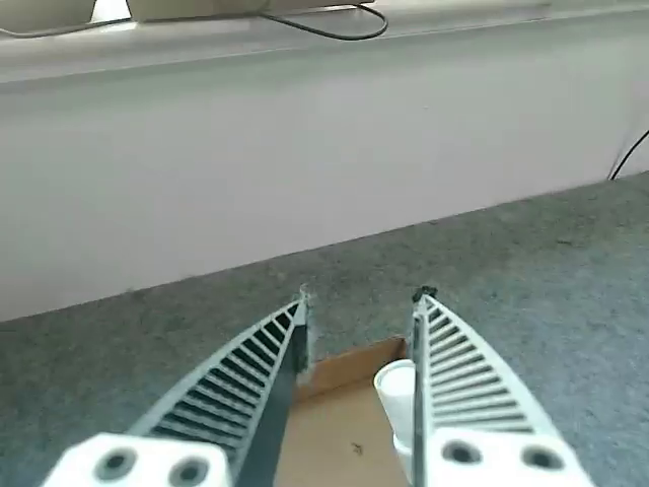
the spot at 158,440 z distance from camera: 3.1 inches
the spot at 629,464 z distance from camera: 13.5 inches
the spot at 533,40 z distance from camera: 19.0 inches
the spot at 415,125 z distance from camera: 19.6 inches
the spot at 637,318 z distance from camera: 17.9 inches
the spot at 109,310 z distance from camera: 19.0 inches
